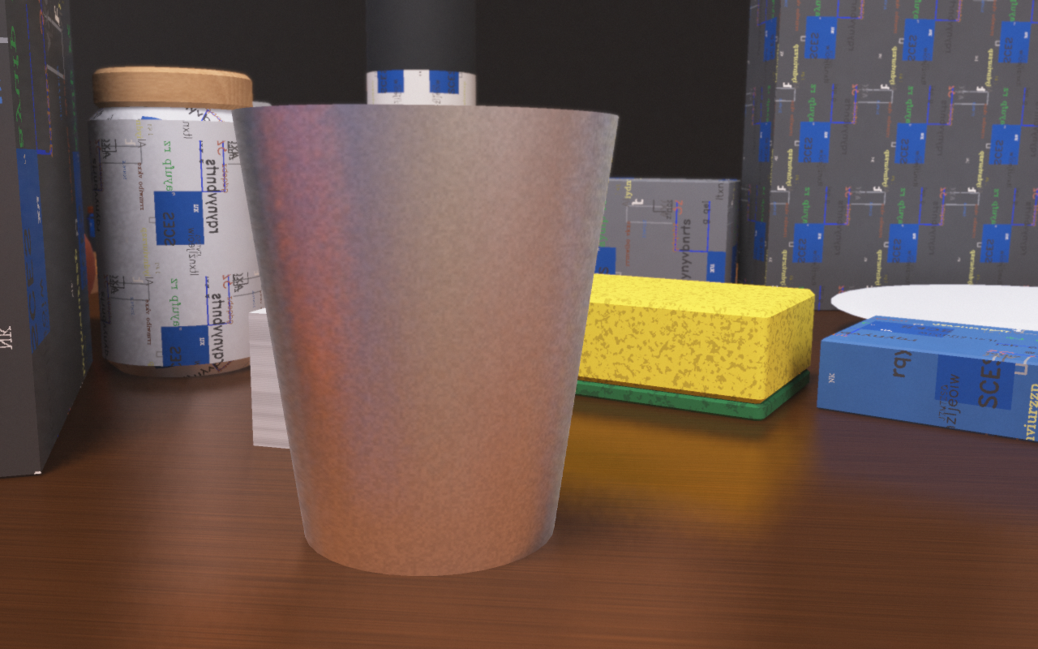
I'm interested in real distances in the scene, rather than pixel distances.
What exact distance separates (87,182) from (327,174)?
12.326 ft

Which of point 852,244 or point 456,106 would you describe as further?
point 852,244

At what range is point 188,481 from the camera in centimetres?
26.6

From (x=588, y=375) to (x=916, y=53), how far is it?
0.341 m

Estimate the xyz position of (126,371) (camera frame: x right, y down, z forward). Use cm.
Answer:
(-16.2, 2.0, 39.7)

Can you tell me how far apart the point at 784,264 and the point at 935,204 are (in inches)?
3.91

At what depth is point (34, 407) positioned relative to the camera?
10.45 inches

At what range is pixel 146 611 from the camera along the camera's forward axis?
0.622 feet

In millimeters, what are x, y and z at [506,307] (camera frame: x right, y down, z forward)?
(-3, -4, 194)

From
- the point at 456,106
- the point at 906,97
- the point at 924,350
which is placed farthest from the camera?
the point at 906,97

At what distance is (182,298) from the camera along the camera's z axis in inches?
15.03

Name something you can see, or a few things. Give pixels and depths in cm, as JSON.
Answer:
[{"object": "jar", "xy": [172, 221], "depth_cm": 37.6}]

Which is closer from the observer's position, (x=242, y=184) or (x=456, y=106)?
(x=456, y=106)

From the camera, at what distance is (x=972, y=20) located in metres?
0.565

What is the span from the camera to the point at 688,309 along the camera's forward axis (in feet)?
1.116

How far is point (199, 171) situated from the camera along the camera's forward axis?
0.377 metres

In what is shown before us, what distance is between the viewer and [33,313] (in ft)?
0.884

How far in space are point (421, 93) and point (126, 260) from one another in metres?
0.401
